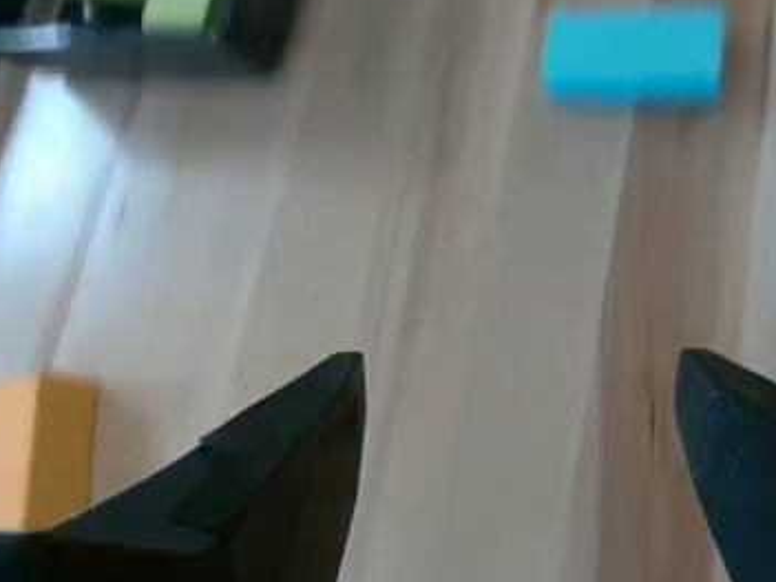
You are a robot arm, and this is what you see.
From the camera's viewpoint, would 'go left of the orange block at (29, 470)' be a good hint for finding the small teal block at (633, 56)?
[1] yes
[2] no
[2] no
A box must be placed so both the small teal block at (633, 56) and the orange block at (29, 470) are to its right in the image. Which one should it sit just beside, the small teal block at (633, 56) or the orange block at (29, 470)?
[1] the orange block
[2] the small teal block
[1] the orange block
Zoomed in at the top of this image and scrolling down, which of the orange block at (29, 470) or the small teal block at (633, 56) comes into view first?
[1] the small teal block
[2] the orange block
[1] the small teal block
